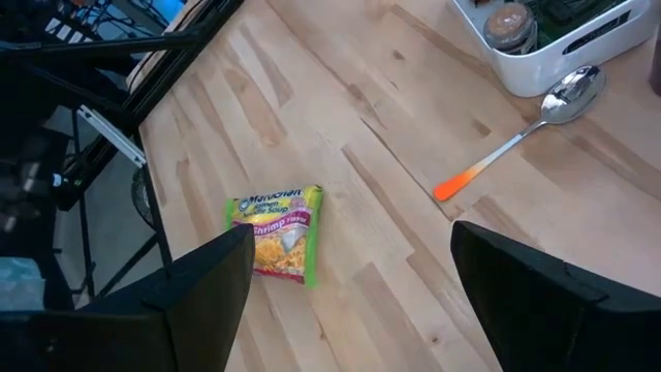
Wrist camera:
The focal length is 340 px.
(1) If the gripper swept sideways toward the spoon near (570, 97), which of its sides, left or right, would the gripper reach first, as seen from the camera?
Solution: Left.
(2) To separate the spoon near (570, 97) from the gripper, is it good advice to move the spoon near (570, 97) toward the camera image's left?
Solution: No.
